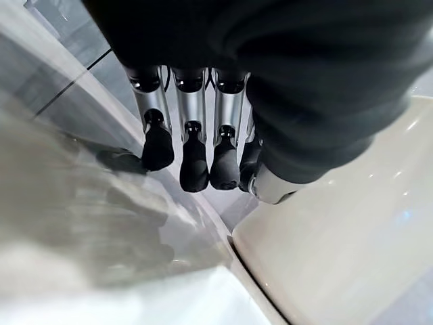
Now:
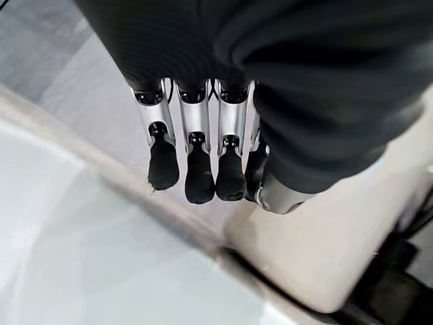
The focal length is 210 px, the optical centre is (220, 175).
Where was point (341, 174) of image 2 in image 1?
on the gripper
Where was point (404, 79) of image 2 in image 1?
on the gripper
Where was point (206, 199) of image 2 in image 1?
moved
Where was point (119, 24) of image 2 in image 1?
on the gripper
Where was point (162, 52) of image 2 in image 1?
on the gripper
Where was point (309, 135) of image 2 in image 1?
on the gripper
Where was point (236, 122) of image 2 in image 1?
moved
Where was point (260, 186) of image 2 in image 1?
on the gripper
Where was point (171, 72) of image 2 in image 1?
on the gripper
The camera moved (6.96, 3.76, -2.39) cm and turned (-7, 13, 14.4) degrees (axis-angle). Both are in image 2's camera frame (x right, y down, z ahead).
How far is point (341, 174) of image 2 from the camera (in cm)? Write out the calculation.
Match in image 1: it moves with the camera, so can't triangulate
Depth by eye ≈ 7.0 cm
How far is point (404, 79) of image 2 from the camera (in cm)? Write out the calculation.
Match in image 1: it moves with the camera, so can't triangulate
Depth by eye ≈ 4.3 cm
